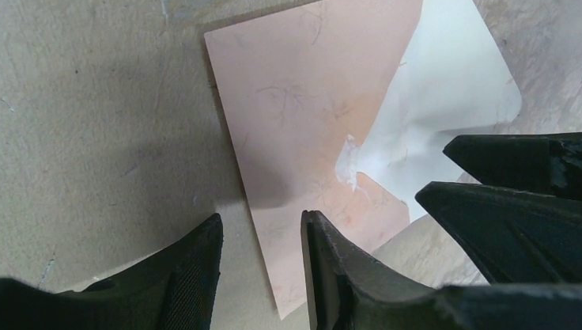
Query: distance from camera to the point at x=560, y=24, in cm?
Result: 24.9
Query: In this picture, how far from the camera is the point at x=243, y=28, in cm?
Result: 12.1
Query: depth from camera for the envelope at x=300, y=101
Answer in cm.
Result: 14.7
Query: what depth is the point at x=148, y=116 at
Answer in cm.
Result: 11.6
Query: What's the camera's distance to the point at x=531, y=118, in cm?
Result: 28.8
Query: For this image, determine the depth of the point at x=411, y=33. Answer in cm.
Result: 16.8
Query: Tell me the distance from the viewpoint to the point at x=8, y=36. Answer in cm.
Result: 8.7
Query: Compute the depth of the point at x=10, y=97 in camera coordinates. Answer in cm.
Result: 9.3
